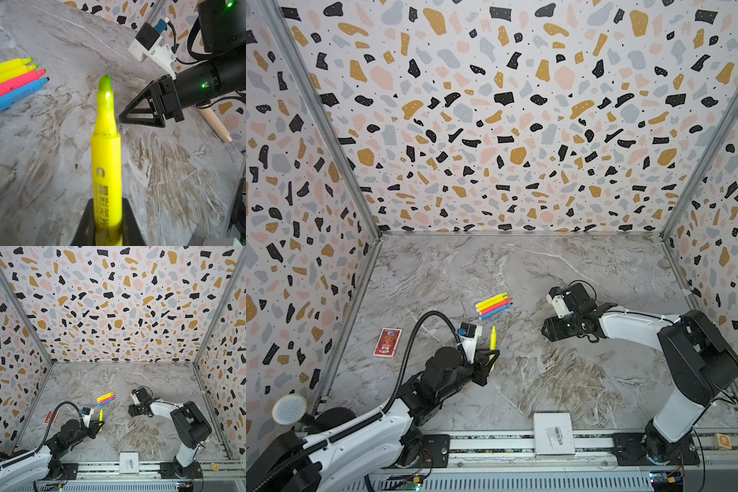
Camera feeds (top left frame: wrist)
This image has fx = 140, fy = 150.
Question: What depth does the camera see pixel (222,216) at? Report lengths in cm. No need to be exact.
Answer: About 31cm

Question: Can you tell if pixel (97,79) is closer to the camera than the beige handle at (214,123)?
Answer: Yes

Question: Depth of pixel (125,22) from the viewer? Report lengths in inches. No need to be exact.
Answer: About 28in

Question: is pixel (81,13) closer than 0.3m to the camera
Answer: No

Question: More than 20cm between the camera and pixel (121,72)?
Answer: Yes

